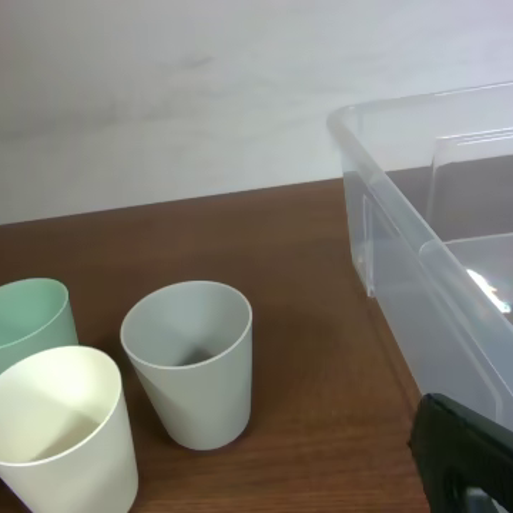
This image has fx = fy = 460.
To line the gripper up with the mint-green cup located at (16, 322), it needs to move 13 centimetres to the left.
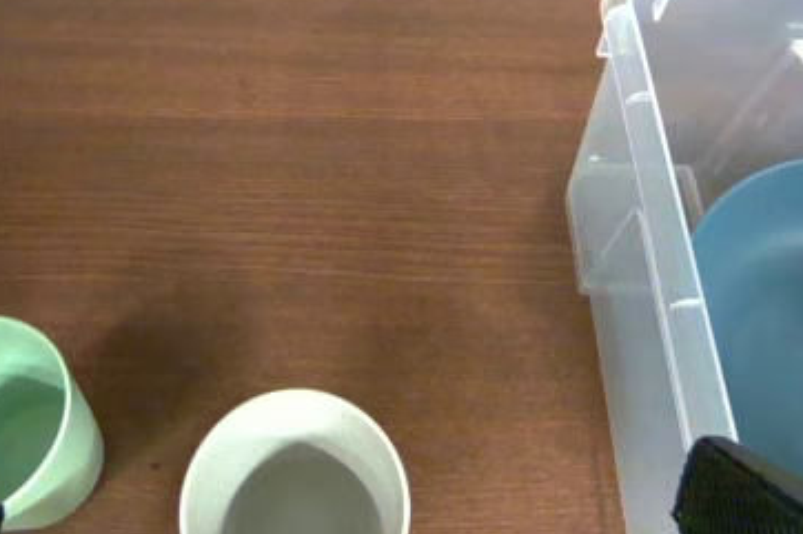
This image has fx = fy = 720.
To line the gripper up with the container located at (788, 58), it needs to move 20 centimetres to the right.
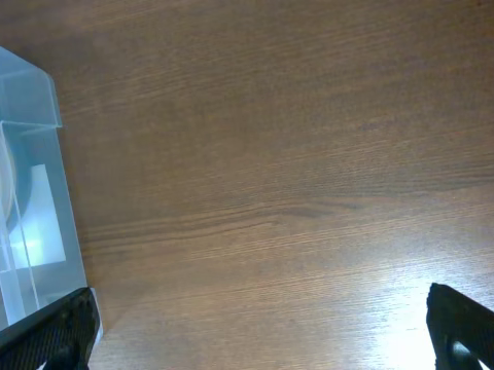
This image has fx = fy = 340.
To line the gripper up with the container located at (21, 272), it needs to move 21 centimetres to the left.
